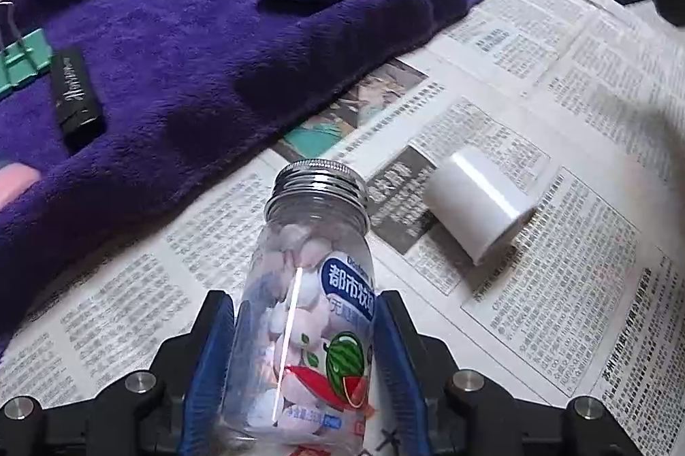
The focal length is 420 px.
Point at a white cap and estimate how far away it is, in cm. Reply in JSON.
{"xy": [475, 203], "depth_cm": 12.3}
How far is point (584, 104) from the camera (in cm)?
18.9
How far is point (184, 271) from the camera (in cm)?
13.7
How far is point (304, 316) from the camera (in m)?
0.092
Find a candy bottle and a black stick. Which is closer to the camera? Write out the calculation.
Candy bottle: pixel (309, 314), depth ≈ 9.2 cm
Black stick: pixel (76, 94), depth ≈ 17.2 cm
Depths: 9.2 < 17.2
Answer: candy bottle
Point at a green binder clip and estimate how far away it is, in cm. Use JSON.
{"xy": [16, 63], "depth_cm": 19.4}
